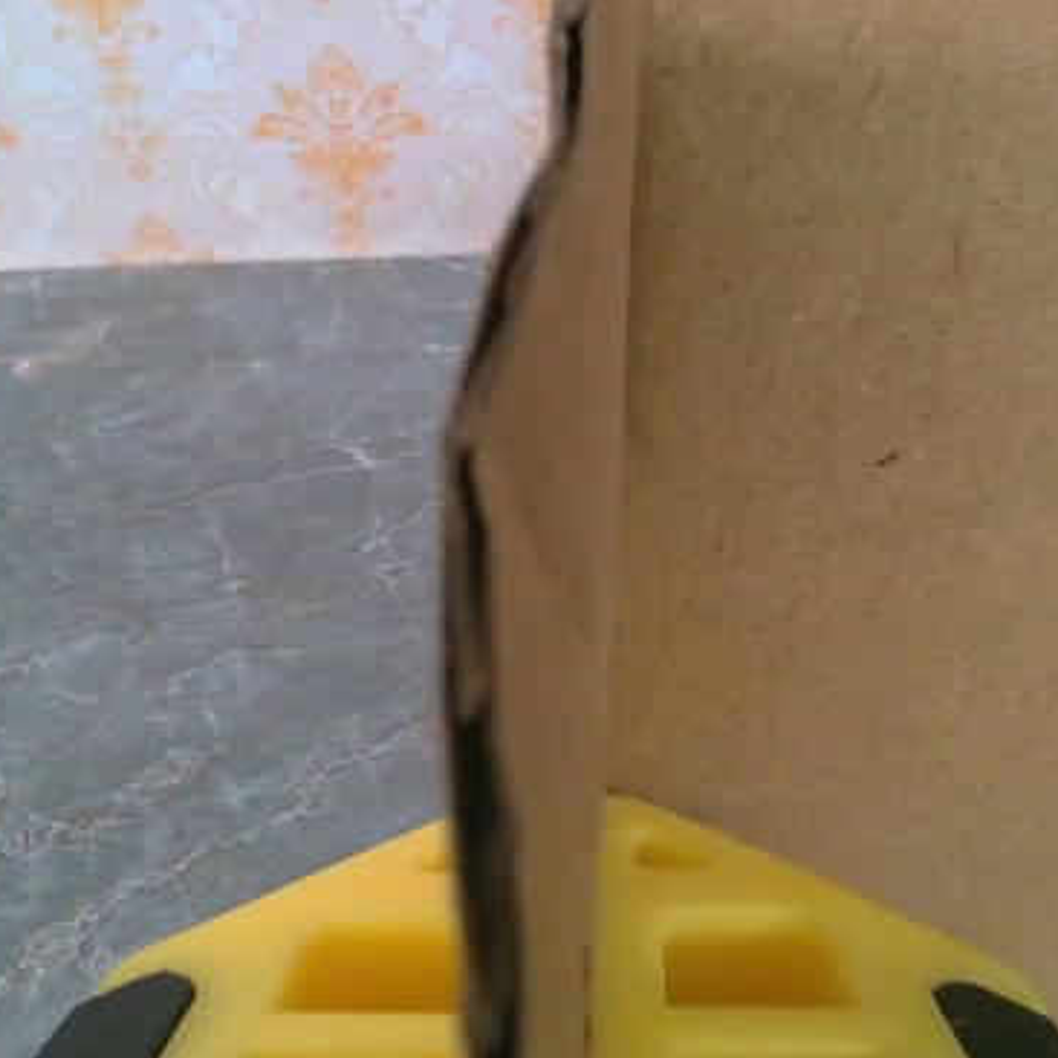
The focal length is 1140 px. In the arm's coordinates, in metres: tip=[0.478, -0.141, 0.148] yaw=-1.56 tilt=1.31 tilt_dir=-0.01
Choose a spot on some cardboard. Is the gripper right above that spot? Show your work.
Cardboard: at (1044, 602)
Where the gripper would land: below the picture
Gap right in the picture: about 0.049 m
Gap up in the picture: about 0.028 m
Picture right, in the arm's axes = (cos(yaw), sin(yaw)) = (cos(-1.56), sin(-1.56)) = (0.011, -1.000)
Picture up, in the arm's axes = (-sin(yaw), cos(yaw)) = (1.000, 0.011)
Move = gap right * picture right + gap up * picture up = 0.049 * (0.011, -1.000) + 0.028 * (1.000, 0.011) = (0.029, -0.049) m
Goal = tip + move = (0.478, -0.141) + (0.029, -0.049) = (0.507, -0.190) m
Length of the move = sqrt(0.029^2 + (-0.049)^2) = 0.057 m
Lined up (within 0.02 m)? 0.057 >= 0.02, so no
